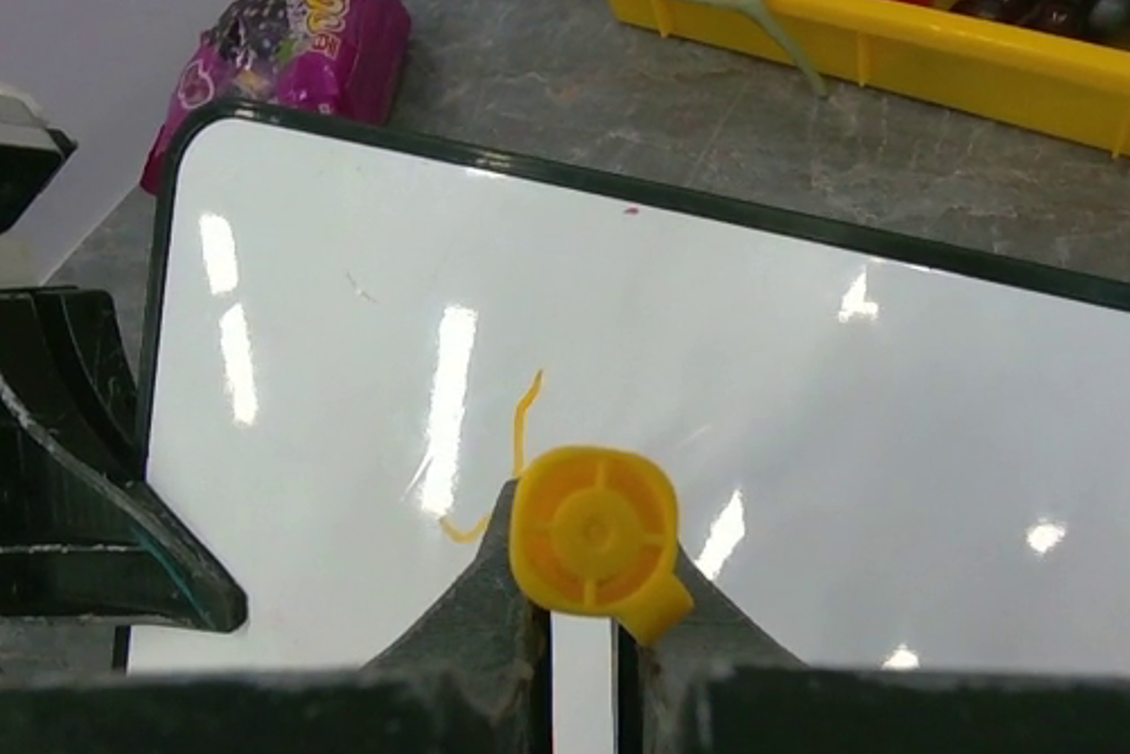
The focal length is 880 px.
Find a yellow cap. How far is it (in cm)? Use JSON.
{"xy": [596, 513], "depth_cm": 8.2}
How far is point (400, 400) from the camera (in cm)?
23.7
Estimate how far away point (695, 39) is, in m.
0.504
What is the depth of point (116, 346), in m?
0.293
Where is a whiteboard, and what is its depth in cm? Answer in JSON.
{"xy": [932, 466], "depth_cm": 19.2}
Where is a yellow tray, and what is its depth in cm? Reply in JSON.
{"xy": [1117, 100], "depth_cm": 36.6}
